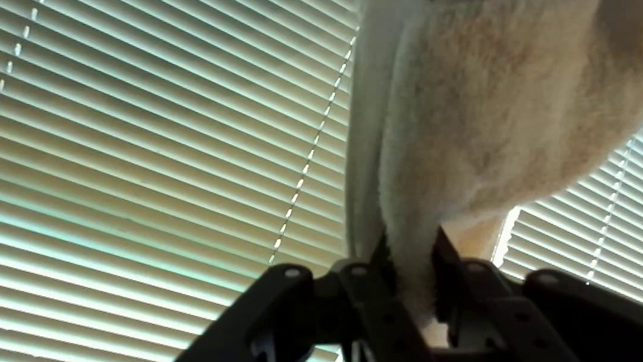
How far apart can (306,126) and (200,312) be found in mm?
264

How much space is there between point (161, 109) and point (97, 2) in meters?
0.126

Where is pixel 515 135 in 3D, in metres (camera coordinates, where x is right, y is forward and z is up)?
(0.065, 0.146, 0.015)

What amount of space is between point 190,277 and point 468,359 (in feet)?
1.568

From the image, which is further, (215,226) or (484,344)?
(215,226)

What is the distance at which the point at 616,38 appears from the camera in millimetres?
145

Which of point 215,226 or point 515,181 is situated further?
point 215,226

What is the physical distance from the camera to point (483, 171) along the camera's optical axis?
0.145m

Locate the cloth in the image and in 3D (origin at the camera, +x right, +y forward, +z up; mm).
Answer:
(496, 105), at (56, 140, 24)

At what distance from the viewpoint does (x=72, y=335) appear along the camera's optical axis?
19.00 inches

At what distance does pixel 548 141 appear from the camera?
0.153 meters

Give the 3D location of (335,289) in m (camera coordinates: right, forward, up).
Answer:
(0.004, 0.119, -0.030)

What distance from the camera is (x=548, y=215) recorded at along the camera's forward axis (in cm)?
70.5

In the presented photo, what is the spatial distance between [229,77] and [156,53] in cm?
8.3

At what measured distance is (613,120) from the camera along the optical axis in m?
0.155

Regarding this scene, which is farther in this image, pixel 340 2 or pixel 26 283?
pixel 340 2

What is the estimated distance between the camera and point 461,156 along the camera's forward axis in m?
0.140

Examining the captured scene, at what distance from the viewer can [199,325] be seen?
52.8cm
